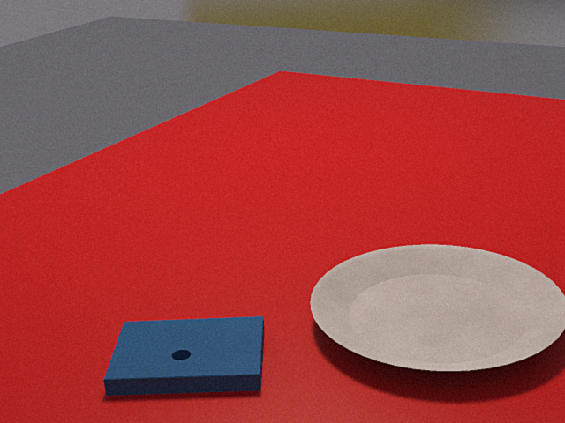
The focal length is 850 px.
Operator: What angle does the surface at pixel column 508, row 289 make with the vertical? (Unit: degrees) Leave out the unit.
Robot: 65
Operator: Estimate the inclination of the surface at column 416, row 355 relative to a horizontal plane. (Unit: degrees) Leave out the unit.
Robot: 1
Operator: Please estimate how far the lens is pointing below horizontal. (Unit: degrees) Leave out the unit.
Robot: 24
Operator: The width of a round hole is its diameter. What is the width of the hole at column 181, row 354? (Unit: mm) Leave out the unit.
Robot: 12
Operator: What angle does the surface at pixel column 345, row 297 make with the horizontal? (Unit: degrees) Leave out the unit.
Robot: 26
